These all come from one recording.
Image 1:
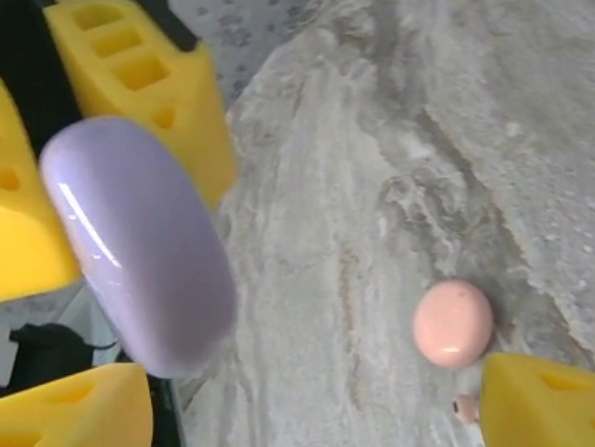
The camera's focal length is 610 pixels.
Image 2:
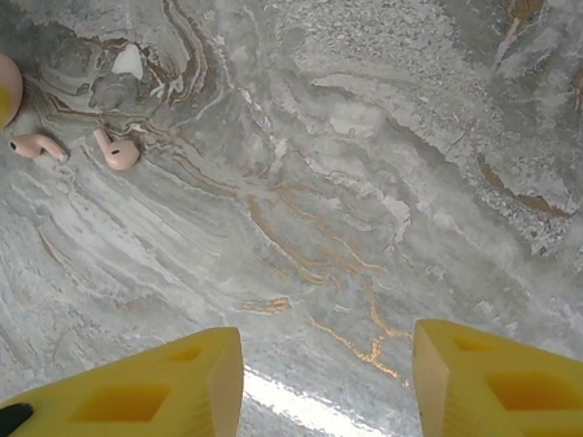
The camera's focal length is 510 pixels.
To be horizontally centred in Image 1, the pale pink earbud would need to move left.
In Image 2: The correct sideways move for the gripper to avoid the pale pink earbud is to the right.
